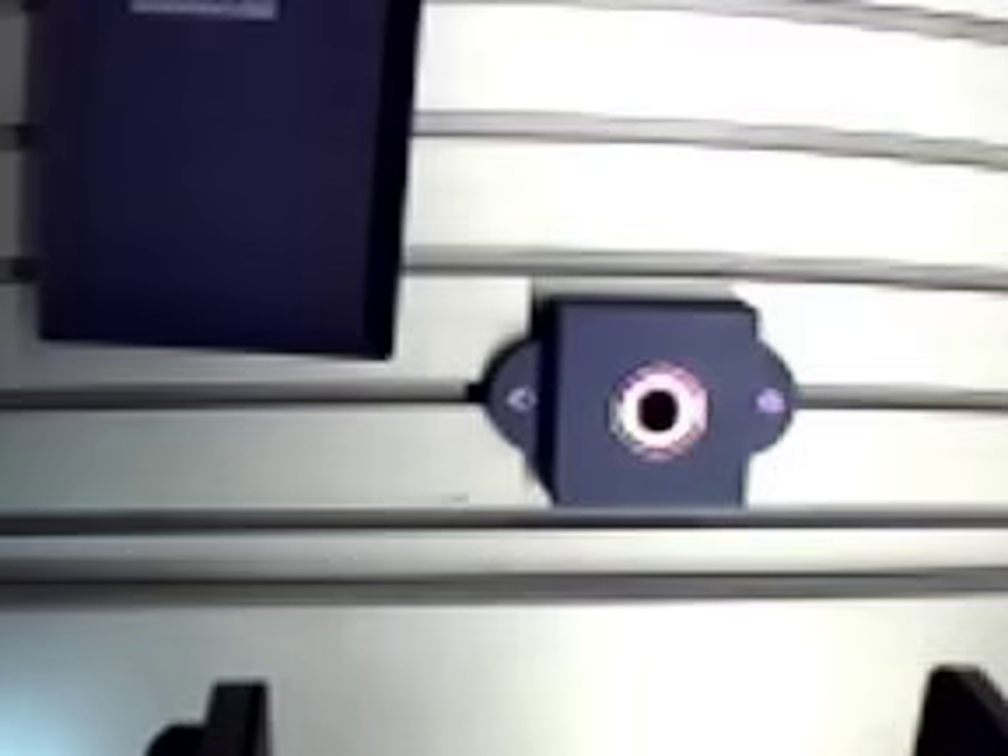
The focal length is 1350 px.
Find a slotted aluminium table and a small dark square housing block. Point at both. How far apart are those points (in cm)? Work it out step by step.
Slotted aluminium table: at (985, 229), depth ≈ 47.8 cm
Small dark square housing block: at (596, 467), depth ≈ 48.5 cm
Offset in the image plane ≈ 18.7 cm
Depth offset = 48.5 − 47.8 = 0.7 cm
Distance = √(offset in the image plane² + depth offset²) = √(18.7² + 0.7²) = 18.7 cm
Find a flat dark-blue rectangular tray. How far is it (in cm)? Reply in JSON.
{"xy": [215, 159], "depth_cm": 45.9}
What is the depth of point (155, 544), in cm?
52.0
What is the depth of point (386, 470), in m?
0.510
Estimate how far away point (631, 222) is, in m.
0.477
